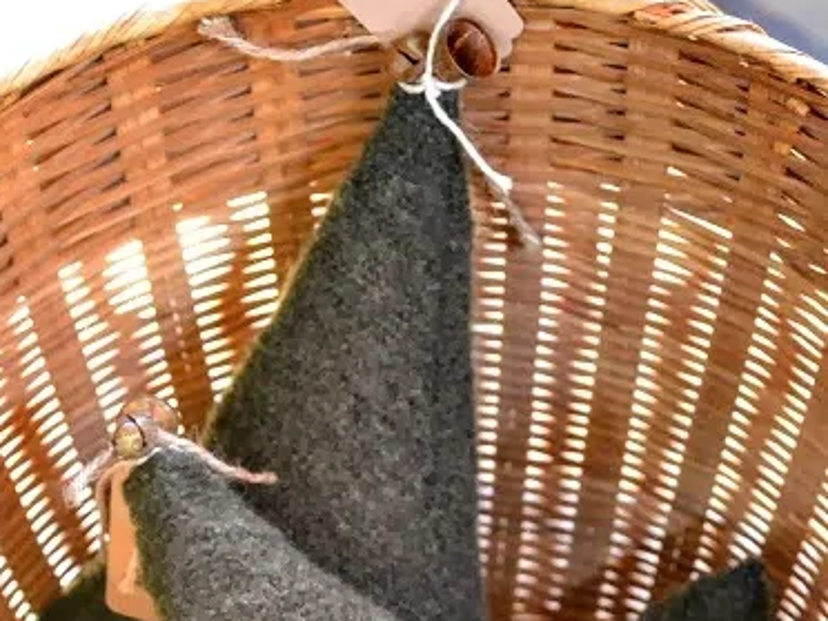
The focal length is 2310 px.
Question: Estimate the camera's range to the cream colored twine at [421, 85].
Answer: 0.580m

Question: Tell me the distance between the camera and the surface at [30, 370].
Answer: 0.619m

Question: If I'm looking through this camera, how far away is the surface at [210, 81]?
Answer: 0.593m

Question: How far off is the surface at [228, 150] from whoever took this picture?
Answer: 0.607m

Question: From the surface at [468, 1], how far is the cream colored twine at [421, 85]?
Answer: 0.024m

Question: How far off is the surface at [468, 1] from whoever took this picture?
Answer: 0.572m

